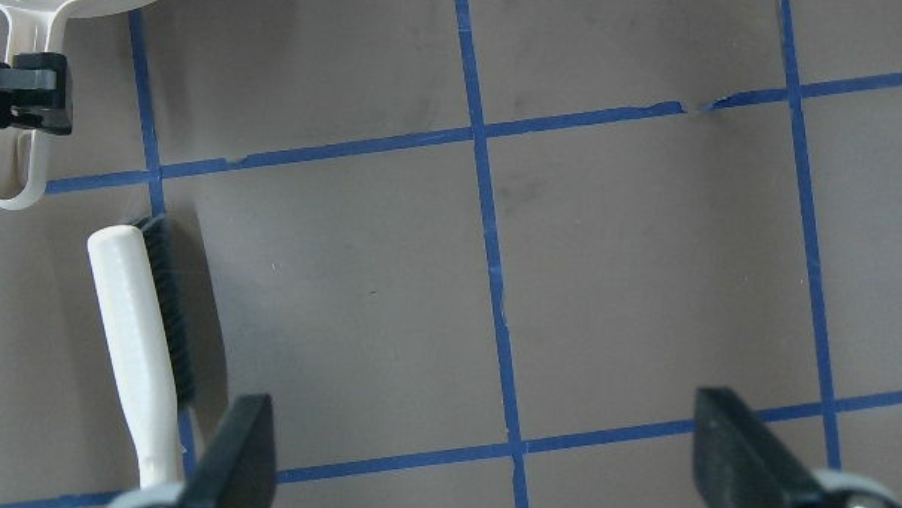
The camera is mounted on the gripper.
Prompt: What's the along-axis gap between the gripper tips and the handle @ (125,291)? Tell me briefly.
Response: About 0.298 metres, forward only.

Prompt: what sideways move puts the gripper in line with the handle @ (125,291)? Tell me briefly.
Response: Maybe 0.217 metres left.

